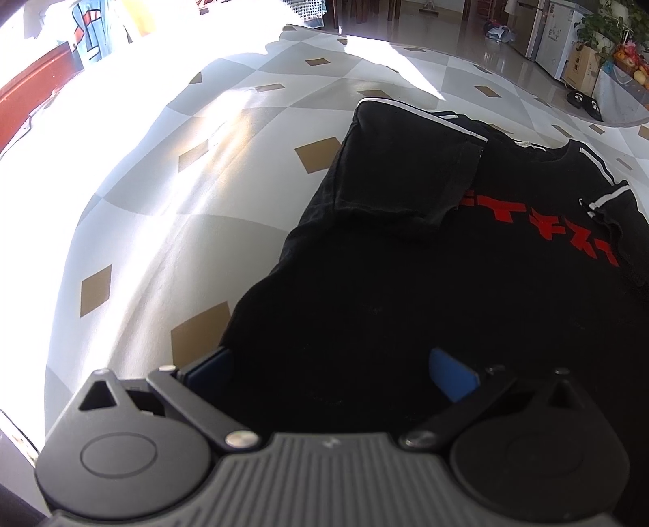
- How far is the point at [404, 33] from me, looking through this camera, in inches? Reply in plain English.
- The camera sees the point at [404, 33] at a depth of 73.0in.
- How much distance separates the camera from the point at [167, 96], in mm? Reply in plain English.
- From the viewpoint of this photo, the point at [167, 96] is 373mm away.
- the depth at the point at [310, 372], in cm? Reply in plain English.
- The camera sees the point at [310, 372] at a depth of 14.5cm.
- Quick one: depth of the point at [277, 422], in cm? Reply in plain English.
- The point at [277, 422] sits 13.2cm from the camera.
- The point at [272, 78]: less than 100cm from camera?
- yep
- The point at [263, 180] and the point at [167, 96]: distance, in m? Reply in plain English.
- The point at [263, 180] and the point at [167, 96] are 0.331m apart.
